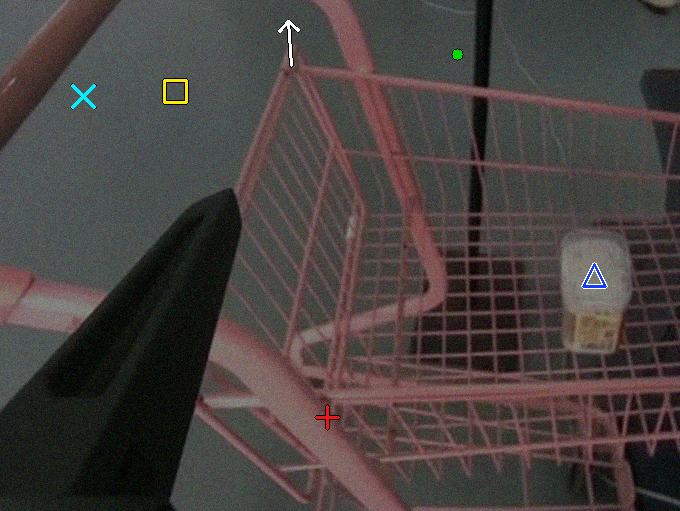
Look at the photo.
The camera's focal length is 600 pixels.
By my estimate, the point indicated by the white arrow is 2.14 metres from the camera.
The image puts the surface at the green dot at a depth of 1.97 metres.
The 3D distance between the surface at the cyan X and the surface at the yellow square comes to 0.27 metres.
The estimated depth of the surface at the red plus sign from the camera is 0.39 metres.
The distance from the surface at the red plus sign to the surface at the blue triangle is 0.27 metres.
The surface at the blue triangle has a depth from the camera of 0.50 metres.
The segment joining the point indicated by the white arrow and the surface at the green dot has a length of 0.61 metres.
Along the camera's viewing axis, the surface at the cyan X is 1.91 metres out.
